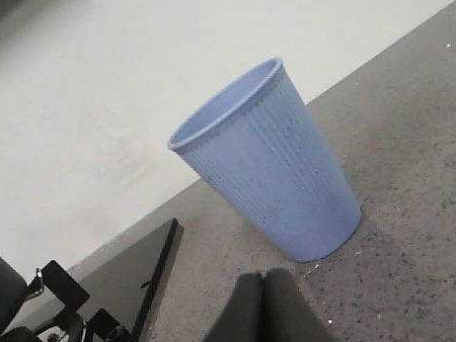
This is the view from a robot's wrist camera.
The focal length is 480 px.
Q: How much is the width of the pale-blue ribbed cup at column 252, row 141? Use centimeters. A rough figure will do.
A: 6 cm
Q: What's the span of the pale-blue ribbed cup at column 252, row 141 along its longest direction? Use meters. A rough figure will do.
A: 0.13 m
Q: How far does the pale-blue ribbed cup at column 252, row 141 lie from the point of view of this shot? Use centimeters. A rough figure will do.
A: 25 cm
